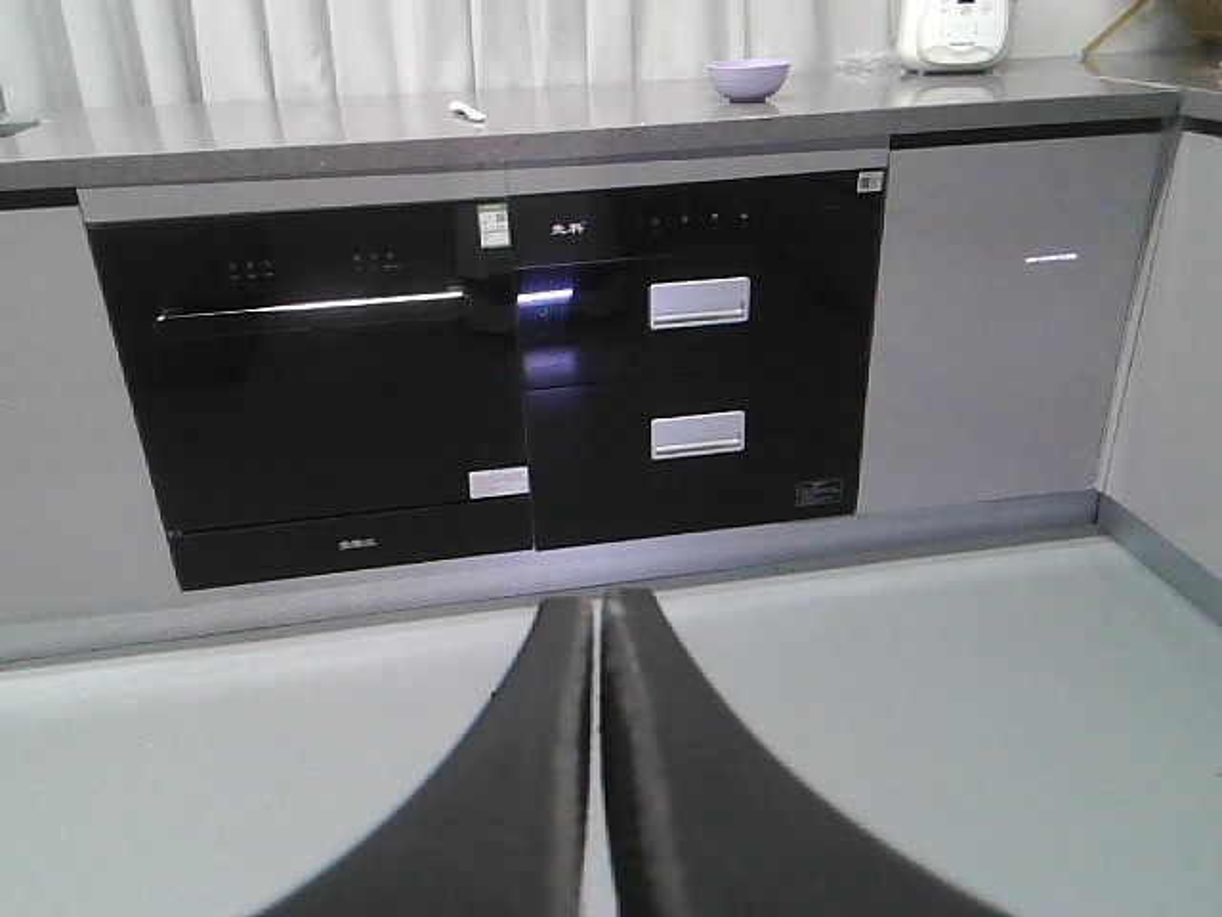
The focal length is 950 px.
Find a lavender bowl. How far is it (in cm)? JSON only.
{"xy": [753, 77], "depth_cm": 148.2}
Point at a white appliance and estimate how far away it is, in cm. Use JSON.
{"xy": [944, 37], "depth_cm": 174.0}
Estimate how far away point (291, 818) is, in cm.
126.0
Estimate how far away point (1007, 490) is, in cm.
175.0
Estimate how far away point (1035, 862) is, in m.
1.152
